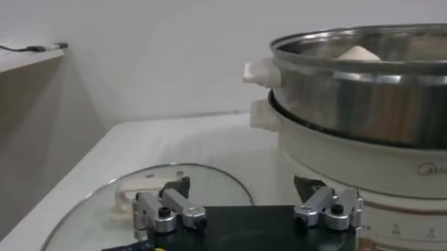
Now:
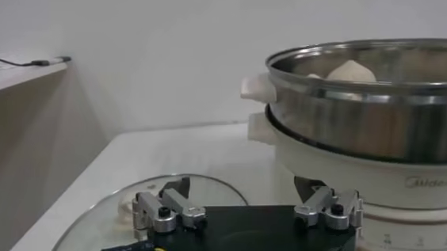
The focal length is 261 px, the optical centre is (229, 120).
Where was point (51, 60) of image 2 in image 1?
[47, 46]
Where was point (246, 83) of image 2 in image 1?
[249, 67]
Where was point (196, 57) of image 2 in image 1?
[196, 45]
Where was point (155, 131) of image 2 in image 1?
[155, 121]
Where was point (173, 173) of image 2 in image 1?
[173, 163]
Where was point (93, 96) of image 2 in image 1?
[92, 84]
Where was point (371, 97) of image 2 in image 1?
[381, 78]
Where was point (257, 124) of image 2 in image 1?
[260, 111]
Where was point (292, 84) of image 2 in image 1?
[298, 66]
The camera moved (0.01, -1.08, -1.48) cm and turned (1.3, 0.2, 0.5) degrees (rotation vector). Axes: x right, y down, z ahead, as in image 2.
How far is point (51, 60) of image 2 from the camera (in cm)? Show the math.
Match in image 1: (47, 46)
Lens distortion: small
Without the rotation = (47, 46) rotated by (-1.3, -0.2, -0.5) degrees = (46, 54)
Disparity in y = 54 - 60 = -6 px, too small to triangulate
Estimated depth ≈ 62.9 cm
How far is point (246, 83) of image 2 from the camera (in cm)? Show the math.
Match in image 1: (249, 67)
Lens distortion: small
Without the rotation = (249, 67) rotated by (-1.3, -0.2, -0.5) degrees = (248, 73)
Disparity in y = 73 - 83 = -10 px
Pixels from centre = 73 - 120 = -47 px
Depth = (focal length · move down - pixels from centre · move ahead) / disparity = (261 · (-1.08) - (-47) · (-1.48)) / (-10) = (-281.88 - 69.56) / (-10) = -351.44 / (-10) = 35.1 cm
